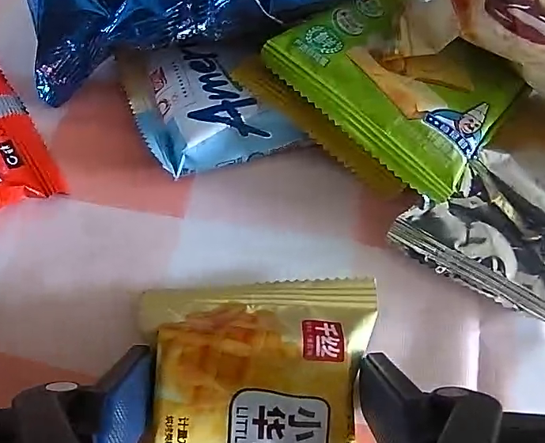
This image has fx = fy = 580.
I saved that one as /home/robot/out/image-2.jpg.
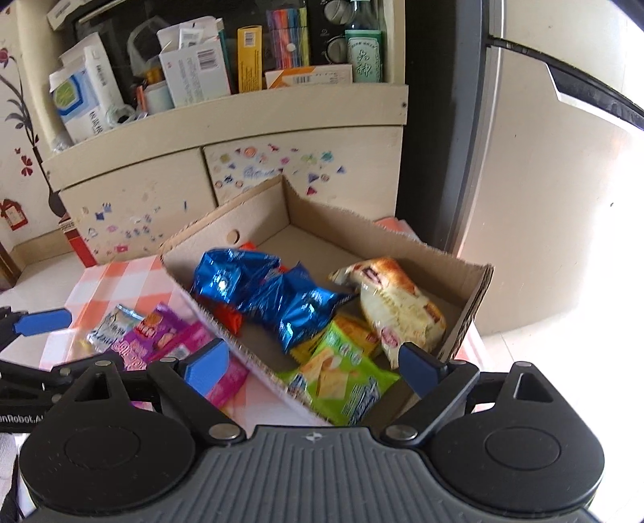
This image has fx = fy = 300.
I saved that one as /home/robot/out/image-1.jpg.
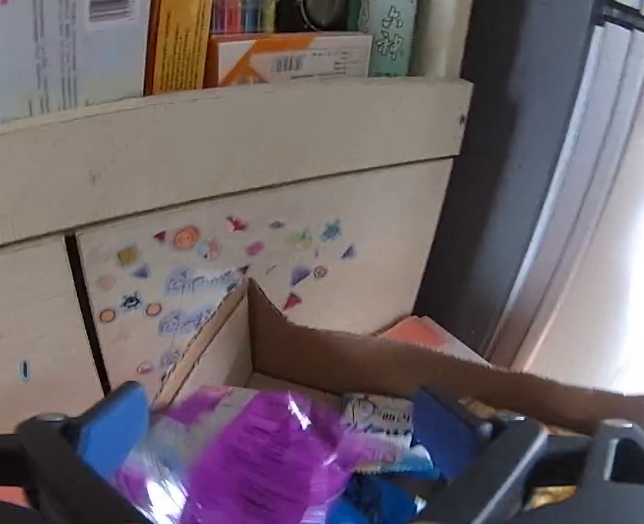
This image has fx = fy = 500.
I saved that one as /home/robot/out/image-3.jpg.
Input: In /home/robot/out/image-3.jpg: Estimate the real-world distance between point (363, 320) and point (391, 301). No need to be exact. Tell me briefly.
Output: I get 3 cm.
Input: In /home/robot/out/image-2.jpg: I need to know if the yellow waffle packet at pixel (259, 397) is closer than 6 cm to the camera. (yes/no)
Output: No
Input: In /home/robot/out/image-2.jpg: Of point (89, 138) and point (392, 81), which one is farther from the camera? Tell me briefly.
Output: Point (89, 138) is further away.
